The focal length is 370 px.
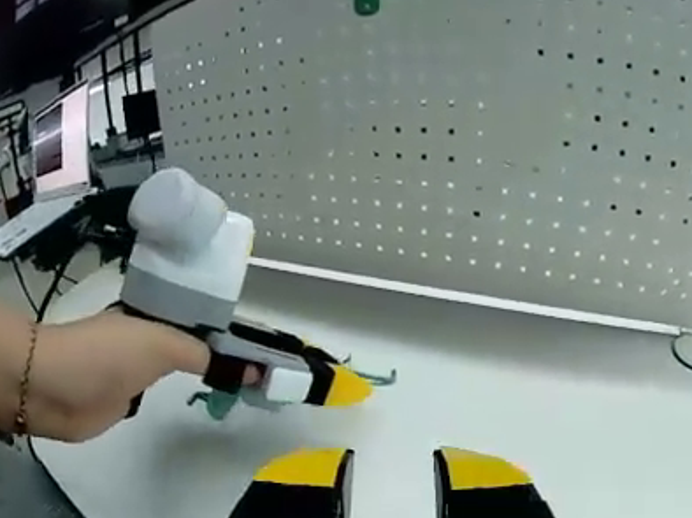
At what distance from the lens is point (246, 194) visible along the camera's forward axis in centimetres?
46.3

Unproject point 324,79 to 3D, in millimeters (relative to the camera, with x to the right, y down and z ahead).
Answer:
(-26, -180, 343)

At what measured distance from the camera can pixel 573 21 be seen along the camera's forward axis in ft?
0.697

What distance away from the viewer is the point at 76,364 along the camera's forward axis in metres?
0.134

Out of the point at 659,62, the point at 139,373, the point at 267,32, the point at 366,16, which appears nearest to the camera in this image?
the point at 139,373

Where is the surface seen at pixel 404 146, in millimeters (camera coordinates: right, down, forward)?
(54, -107, 338)

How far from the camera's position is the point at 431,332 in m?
0.345

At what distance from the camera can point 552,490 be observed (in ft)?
0.584

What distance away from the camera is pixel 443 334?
1.113 ft

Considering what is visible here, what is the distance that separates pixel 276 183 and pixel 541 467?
39.1 centimetres

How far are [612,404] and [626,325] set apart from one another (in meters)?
0.120

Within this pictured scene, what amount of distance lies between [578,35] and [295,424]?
385 millimetres

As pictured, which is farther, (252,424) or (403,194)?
(403,194)

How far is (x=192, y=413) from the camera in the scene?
0.278m

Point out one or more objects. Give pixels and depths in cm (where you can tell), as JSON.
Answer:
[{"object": "pegboard", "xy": [508, 143], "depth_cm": 29.0}, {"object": "green hook", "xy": [374, 380]}]

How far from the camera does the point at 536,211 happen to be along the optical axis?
304 millimetres

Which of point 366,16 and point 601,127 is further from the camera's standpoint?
point 366,16

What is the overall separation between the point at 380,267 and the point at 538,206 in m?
0.185
